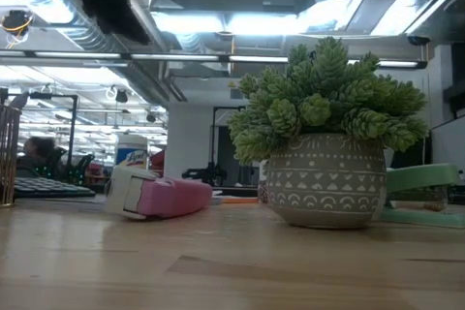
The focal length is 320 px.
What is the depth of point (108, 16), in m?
0.45
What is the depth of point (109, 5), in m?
0.45
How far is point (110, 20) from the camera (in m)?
0.45
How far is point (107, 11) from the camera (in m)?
0.45
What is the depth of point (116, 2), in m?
0.45
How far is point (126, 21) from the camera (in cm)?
46.1
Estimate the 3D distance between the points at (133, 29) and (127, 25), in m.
0.009
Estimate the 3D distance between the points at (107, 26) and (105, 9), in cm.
4.0
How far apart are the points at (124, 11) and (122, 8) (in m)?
0.005
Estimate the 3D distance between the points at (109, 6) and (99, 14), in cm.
2.0
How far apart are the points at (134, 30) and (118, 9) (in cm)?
3.4
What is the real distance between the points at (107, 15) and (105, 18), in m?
0.007
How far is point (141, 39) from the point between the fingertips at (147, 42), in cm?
1.0
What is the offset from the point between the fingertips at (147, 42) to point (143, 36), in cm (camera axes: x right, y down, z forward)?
-0.3, -0.6, -0.8
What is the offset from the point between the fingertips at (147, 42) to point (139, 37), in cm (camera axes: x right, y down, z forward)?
-1.0, -0.3, -1.1
